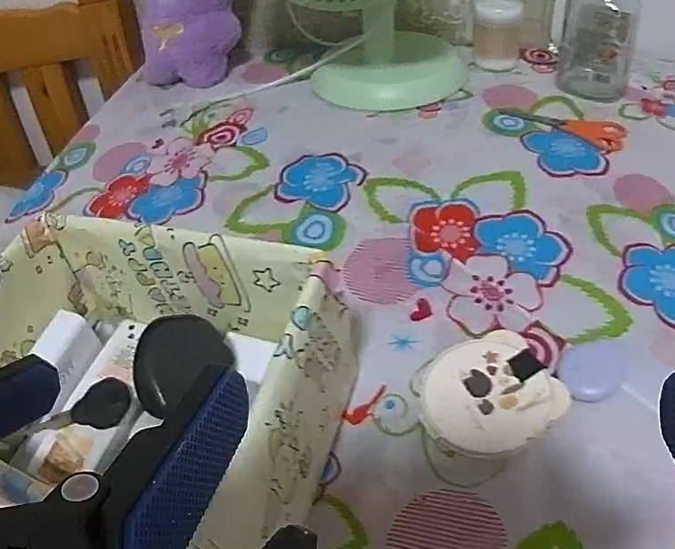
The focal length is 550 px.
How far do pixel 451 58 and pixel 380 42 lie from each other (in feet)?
0.265

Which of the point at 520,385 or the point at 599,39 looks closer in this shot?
the point at 520,385

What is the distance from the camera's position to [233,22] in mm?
591

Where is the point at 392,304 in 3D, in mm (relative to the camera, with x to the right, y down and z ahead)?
(35, 19, 356)

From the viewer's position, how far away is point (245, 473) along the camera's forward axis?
0.614 ft

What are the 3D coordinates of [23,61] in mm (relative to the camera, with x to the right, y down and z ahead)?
(-510, -307, 721)

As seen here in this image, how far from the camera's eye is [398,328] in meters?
0.343

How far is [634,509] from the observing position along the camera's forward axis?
0.234 meters

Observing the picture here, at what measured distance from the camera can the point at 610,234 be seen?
1.221ft

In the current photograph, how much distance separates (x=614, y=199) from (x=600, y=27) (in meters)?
0.195

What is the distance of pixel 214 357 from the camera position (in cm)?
27.3

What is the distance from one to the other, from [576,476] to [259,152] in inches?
15.18

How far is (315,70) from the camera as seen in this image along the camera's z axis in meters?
0.585

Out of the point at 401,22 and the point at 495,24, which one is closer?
the point at 495,24

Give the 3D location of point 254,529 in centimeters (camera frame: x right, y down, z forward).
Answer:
(-3.5, 9.5, 19.2)

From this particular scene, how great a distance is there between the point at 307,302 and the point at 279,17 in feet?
1.783

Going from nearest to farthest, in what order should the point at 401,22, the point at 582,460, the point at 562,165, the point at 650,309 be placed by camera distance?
1. the point at 582,460
2. the point at 650,309
3. the point at 562,165
4. the point at 401,22

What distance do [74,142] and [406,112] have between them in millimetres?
377

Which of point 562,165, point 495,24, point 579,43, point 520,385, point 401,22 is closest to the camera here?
point 520,385

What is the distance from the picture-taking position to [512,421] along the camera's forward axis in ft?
0.905

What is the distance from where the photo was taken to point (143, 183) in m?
0.493

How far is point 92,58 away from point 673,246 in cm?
75.2
